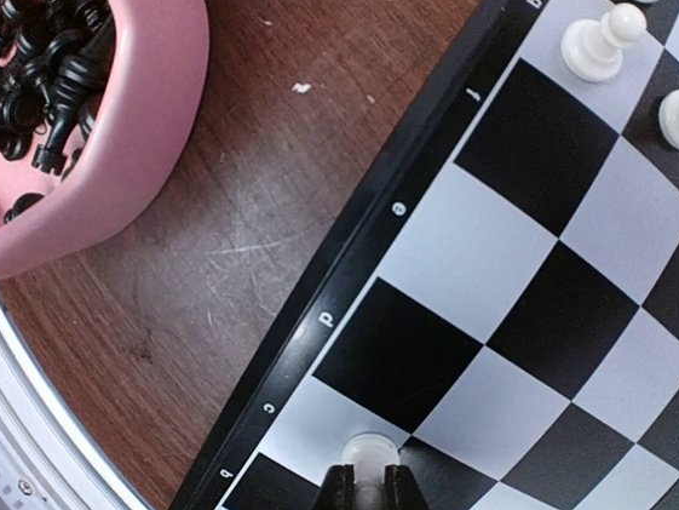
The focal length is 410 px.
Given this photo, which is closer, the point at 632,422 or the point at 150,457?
the point at 632,422

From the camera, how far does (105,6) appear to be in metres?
0.094

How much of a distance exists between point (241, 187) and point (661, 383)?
13.5cm

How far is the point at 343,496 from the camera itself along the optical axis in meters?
0.075

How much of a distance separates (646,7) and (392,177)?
87mm

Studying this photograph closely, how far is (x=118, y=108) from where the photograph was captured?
76 mm

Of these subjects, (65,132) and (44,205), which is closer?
(44,205)

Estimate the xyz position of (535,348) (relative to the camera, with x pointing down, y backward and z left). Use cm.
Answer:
(2.3, -9.3, -4.9)

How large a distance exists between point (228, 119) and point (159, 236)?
0.042 m

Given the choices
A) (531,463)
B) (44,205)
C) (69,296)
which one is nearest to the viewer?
(44,205)

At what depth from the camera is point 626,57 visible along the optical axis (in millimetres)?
78

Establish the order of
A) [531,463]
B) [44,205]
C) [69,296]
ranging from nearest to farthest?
1. [44,205]
2. [531,463]
3. [69,296]

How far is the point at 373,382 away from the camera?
0.100m

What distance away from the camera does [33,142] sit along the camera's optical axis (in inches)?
4.46

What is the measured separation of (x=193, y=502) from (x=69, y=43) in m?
0.151

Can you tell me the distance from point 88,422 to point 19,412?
0.052 meters

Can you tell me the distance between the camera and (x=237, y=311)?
121 mm

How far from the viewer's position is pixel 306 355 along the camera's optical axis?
0.102 metres

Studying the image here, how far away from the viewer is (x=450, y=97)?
8.8 centimetres

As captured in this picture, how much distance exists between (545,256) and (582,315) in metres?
0.019

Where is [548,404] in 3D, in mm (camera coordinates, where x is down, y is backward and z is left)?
(39, -94, -55)

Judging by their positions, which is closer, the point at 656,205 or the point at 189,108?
the point at 656,205

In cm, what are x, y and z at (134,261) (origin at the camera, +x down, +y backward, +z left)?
(0.2, -12.4, 6.8)
